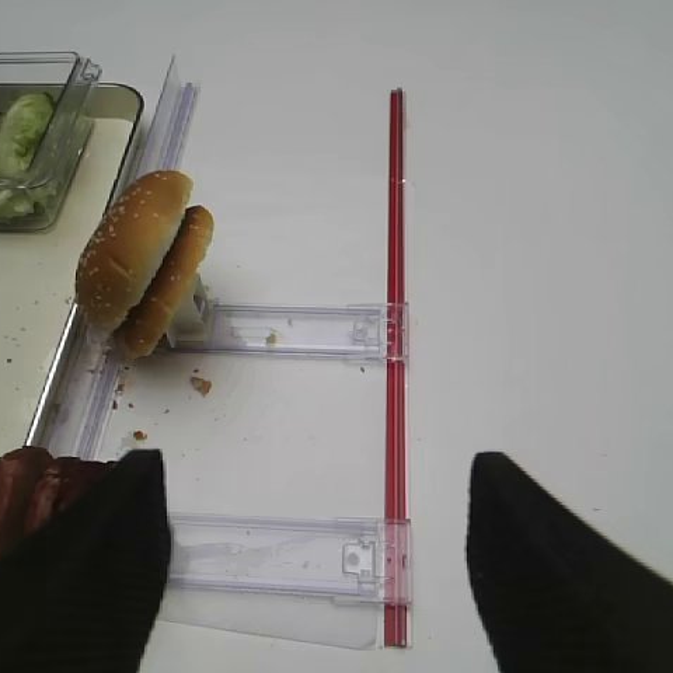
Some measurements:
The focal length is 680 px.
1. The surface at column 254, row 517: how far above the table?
0.0 centimetres
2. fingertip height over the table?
21.3 centimetres
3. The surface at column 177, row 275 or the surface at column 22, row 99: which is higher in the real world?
The surface at column 177, row 275
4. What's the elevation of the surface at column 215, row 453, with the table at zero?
0.0 centimetres
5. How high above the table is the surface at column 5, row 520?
6.6 centimetres
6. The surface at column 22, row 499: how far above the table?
6.4 centimetres
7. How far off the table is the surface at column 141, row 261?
8.9 centimetres
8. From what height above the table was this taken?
32.9 centimetres
